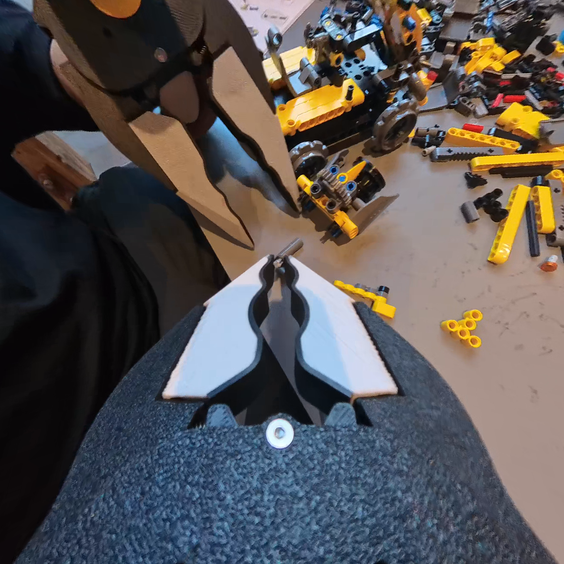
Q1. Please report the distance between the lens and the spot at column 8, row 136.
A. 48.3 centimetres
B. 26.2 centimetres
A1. B

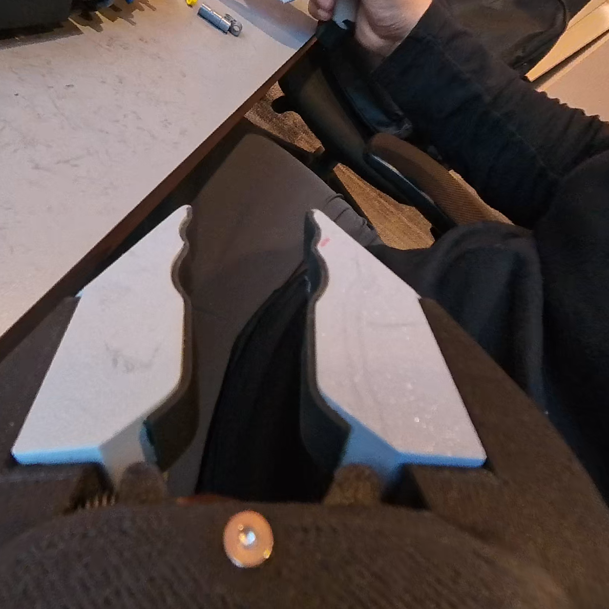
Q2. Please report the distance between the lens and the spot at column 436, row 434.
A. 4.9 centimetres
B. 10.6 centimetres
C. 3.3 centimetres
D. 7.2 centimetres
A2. D

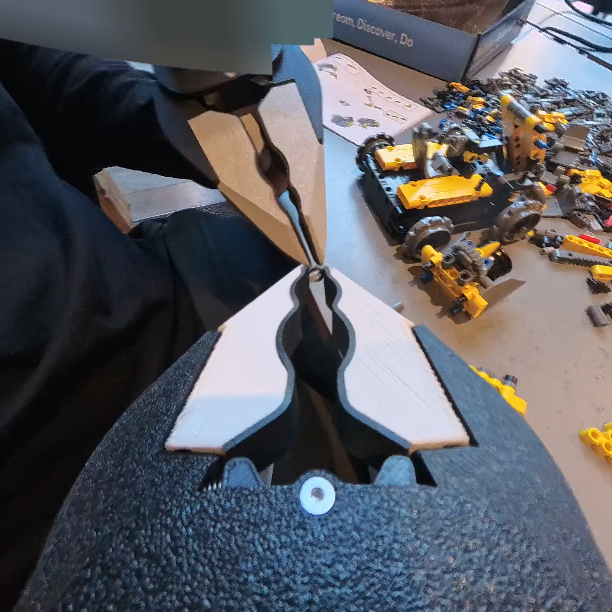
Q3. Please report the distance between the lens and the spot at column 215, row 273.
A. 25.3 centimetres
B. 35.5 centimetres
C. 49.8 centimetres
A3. B

